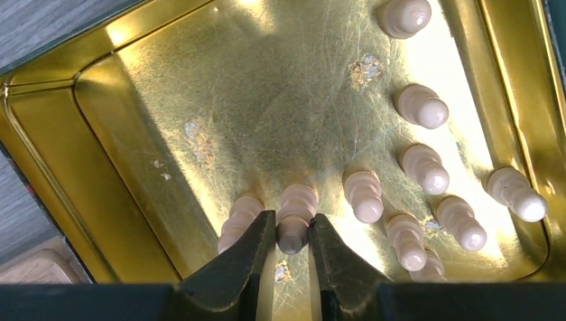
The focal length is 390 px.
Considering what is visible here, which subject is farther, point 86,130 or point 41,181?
point 86,130

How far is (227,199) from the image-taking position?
18.4cm

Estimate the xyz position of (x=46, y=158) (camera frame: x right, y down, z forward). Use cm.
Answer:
(-8.5, -0.1, 14.3)

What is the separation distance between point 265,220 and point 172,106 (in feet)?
0.24

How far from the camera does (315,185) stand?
0.18 meters

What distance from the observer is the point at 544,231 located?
0.17 metres

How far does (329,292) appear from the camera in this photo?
71 millimetres

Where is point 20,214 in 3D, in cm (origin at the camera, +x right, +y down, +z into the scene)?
(-13.3, 2.8, 20.1)

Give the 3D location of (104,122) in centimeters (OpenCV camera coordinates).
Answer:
(-8.0, -1.7, 17.8)

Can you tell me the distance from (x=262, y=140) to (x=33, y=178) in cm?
8.6

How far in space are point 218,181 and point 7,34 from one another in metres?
0.11

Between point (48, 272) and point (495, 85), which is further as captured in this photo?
point (48, 272)

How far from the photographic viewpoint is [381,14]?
154 millimetres

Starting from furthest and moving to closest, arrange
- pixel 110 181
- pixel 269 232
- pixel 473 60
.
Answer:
pixel 110 181, pixel 473 60, pixel 269 232

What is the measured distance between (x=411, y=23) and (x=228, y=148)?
91mm

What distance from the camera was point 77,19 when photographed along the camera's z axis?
0.559 feet

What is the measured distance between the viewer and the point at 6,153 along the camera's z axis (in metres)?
0.13

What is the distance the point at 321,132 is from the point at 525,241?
0.352 ft

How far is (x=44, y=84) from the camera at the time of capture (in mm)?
152

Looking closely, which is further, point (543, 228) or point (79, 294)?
point (543, 228)

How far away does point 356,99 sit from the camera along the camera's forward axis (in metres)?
0.16

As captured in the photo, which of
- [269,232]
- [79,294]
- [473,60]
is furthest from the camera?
[473,60]

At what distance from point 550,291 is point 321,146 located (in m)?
0.14
